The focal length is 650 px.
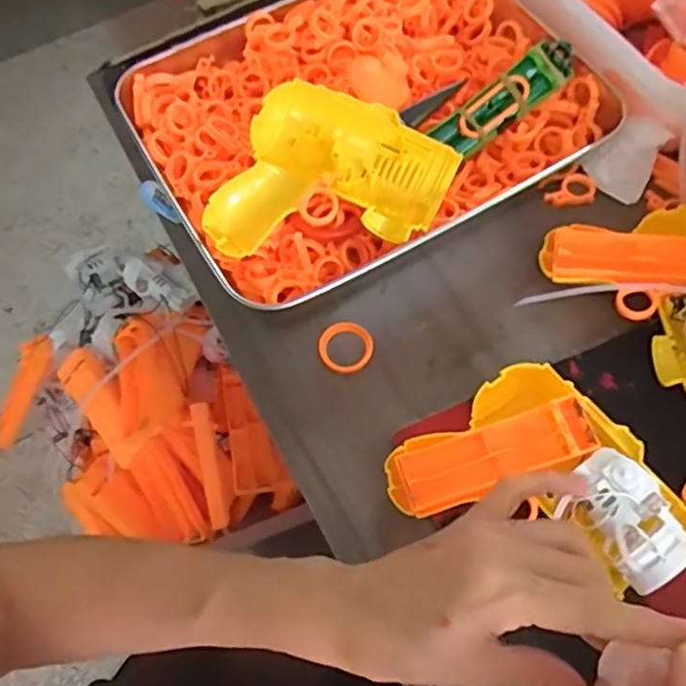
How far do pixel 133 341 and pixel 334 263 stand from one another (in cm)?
20.9

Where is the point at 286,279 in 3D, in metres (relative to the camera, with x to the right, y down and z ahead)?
(-0.036, -0.040, 0.408)

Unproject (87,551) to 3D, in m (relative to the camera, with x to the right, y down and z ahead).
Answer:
(-0.137, 0.112, 0.346)

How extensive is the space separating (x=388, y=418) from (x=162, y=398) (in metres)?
0.211

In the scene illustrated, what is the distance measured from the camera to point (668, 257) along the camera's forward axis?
1.367 feet

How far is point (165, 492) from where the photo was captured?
53.1 centimetres

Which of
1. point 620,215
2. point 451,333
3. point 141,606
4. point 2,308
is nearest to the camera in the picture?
point 141,606

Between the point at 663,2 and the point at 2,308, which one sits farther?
the point at 2,308

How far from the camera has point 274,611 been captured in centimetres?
30.0

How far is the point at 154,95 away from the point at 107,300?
0.204 m

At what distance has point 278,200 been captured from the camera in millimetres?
421

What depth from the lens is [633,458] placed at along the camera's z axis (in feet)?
1.154

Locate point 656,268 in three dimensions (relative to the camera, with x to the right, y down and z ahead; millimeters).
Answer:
(202, -48, 417)

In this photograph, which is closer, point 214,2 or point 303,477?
point 303,477

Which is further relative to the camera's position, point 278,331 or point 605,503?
point 278,331

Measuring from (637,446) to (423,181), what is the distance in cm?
21.2

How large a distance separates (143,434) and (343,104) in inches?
10.81

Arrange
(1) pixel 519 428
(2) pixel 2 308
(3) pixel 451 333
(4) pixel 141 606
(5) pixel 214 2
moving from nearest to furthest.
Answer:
(4) pixel 141 606 < (1) pixel 519 428 < (3) pixel 451 333 < (5) pixel 214 2 < (2) pixel 2 308

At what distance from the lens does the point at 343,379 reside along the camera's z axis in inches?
16.25

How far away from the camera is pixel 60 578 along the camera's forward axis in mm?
341

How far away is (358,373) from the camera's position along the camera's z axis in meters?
0.416

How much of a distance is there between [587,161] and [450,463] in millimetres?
260

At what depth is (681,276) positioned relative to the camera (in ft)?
1.344
